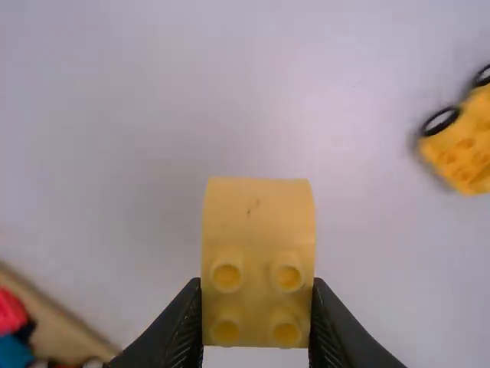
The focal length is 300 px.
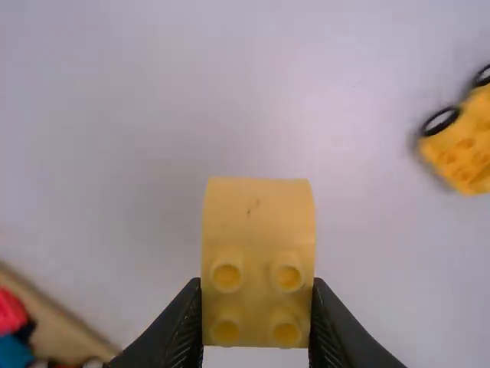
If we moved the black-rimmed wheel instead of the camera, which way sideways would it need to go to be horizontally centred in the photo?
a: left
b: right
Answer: a
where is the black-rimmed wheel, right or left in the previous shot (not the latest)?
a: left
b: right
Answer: b
